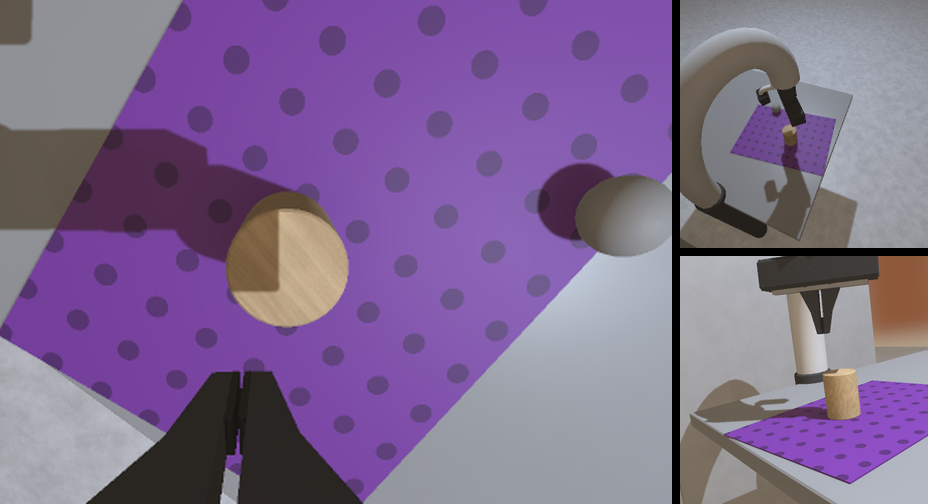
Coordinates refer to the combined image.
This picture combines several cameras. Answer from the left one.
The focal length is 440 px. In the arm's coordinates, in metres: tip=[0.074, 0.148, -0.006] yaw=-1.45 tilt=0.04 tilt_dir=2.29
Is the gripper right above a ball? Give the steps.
Ball: at (627, 216)
Where the gripper would land: (256, 311)
Offset right in the picture ≈ 0.167 m
Offset up in the picture ≈ 0.031 m
Picture right, in the arm's axes = (cos(yaw), sin(yaw)) = (cos(-1.45), sin(-1.45)) = (0.121, -0.993)
Picture up, in the arm's axes = (-sin(yaw), cos(yaw)) = (0.993, 0.121)
Move = offset right × picture right + offset up × picture up = 0.167 × (0.121, -0.993) + 0.031 × (0.993, 0.121) = (0.051, -0.162) m
New position = tip + move = (0.074, 0.148) + (0.051, -0.162) = (0.125, -0.014) m
Length of the move = √(0.051² + (-0.162)²) = 0.170 m
Lined up (within 0.02 m)? 0.170 ≥ 0.02, so no
